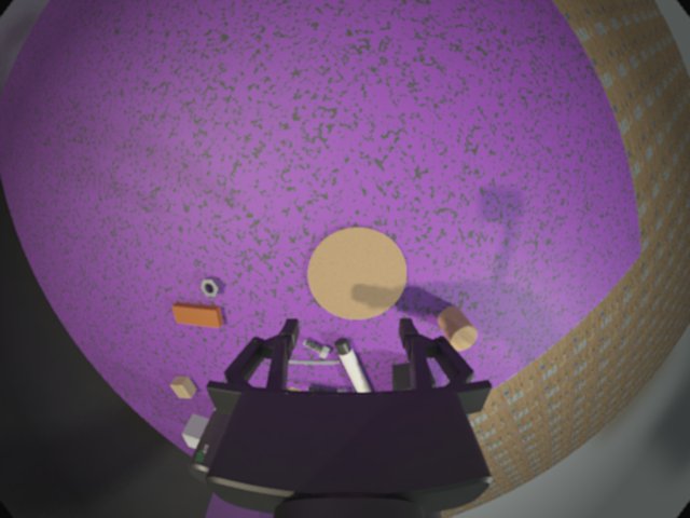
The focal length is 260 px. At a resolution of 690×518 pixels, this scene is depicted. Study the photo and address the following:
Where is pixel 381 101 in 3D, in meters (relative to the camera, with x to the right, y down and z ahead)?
(0.033, -0.142, 0.206)

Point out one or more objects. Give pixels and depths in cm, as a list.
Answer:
- cylinder (457, 328): 23.2 cm
- nut (208, 288): 26.0 cm
- bolt (317, 348): 27.5 cm
- marker (352, 365): 27.6 cm
- block (197, 314): 26.1 cm
- coaster (357, 273): 25.3 cm

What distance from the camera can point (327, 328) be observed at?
277 millimetres

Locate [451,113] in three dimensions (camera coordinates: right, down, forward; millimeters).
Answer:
(100, -137, 207)

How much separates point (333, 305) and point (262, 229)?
0.105 meters

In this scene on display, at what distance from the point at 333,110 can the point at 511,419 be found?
2.314 meters

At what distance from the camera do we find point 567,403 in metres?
1.511

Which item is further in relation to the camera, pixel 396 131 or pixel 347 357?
pixel 347 357

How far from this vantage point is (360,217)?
240mm

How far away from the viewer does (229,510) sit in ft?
3.117

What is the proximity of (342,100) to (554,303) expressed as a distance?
14.05 inches

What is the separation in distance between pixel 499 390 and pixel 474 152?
1.748 meters

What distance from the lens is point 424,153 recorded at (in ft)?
0.723

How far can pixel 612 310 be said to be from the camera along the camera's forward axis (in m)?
1.205

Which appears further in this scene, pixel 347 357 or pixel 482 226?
pixel 347 357

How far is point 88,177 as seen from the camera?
0.715 ft

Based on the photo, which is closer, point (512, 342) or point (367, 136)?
point (367, 136)

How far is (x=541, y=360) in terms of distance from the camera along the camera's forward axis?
51.34 inches
